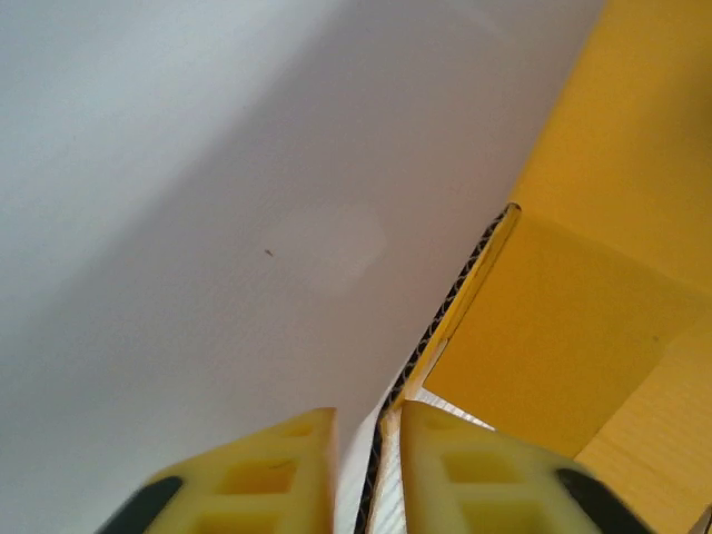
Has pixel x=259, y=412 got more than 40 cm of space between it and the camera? No
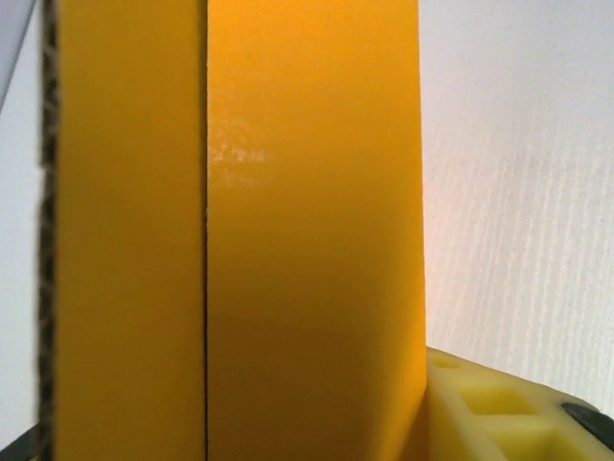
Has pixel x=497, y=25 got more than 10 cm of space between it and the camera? Yes
